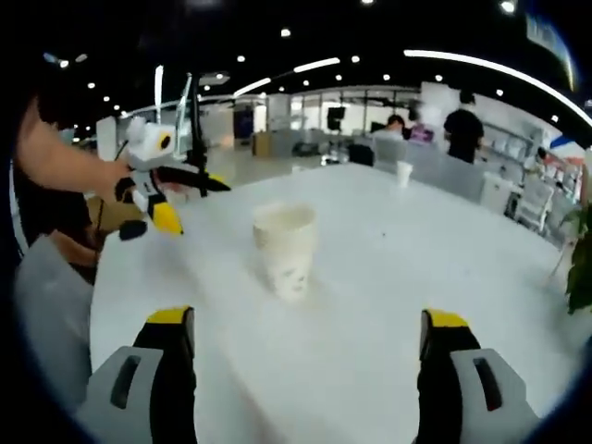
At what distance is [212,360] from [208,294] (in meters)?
0.109

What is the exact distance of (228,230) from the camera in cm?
41.7

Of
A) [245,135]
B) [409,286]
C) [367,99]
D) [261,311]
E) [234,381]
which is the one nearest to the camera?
[234,381]

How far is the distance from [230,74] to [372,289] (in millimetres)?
6089

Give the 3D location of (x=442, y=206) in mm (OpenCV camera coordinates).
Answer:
(489, -65, 578)

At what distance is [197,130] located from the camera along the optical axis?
0.579 metres

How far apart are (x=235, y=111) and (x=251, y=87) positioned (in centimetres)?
92.6

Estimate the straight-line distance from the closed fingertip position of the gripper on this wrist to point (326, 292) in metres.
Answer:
0.150

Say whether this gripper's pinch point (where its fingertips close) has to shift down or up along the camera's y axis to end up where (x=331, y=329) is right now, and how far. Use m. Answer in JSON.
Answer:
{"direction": "down", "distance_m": 0.073}

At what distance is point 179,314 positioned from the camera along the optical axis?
84mm

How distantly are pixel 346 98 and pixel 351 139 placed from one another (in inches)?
53.58

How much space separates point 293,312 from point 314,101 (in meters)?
6.074

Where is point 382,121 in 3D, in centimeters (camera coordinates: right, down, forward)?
(214.7, -289.5, 466.9)

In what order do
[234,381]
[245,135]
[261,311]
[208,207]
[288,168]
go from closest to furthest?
[234,381]
[261,311]
[208,207]
[288,168]
[245,135]

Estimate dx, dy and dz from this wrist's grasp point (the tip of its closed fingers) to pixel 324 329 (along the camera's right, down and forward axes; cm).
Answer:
(1.1, 7.3, 8.8)

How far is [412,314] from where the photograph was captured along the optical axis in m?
0.225

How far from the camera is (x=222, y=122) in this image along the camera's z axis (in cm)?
504.9

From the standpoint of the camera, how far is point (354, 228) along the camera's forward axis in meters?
0.437

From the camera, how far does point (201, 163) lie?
640mm

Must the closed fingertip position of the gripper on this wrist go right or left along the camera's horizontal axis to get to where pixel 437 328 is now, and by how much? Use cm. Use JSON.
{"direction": "right", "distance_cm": 5.3}

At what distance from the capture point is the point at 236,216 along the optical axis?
0.476 metres

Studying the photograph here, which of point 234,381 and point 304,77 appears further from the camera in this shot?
point 304,77

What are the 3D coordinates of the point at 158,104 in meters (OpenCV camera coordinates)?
(-4.276, -3.511, 3.657)

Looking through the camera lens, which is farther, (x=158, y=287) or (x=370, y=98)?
(x=370, y=98)

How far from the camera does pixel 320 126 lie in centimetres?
529.5

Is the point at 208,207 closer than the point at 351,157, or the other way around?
the point at 208,207

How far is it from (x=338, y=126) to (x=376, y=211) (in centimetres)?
464.1
